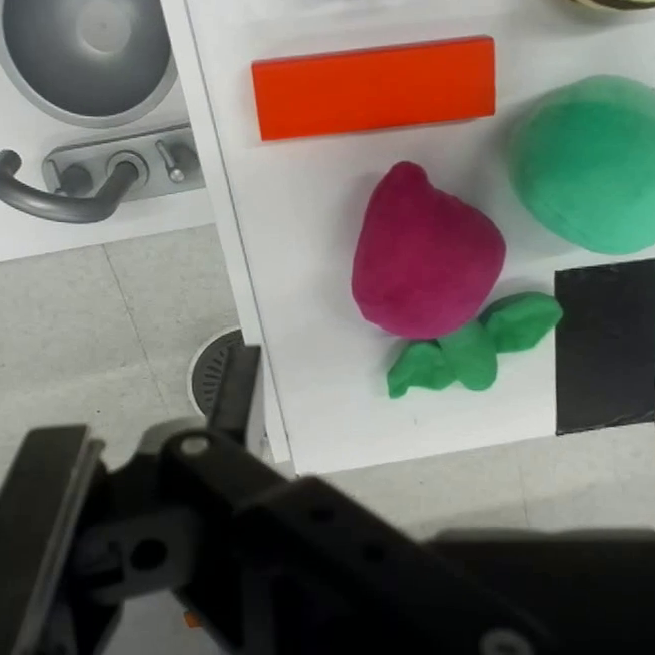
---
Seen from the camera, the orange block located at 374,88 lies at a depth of 280mm.
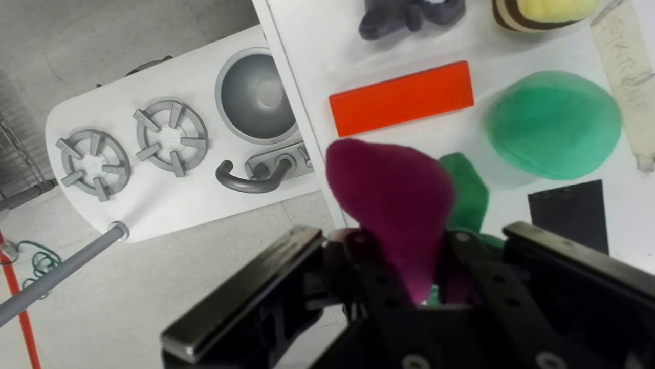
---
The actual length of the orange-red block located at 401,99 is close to 91mm.
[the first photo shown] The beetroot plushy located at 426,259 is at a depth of 279mm.
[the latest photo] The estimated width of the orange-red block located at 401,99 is 29mm.
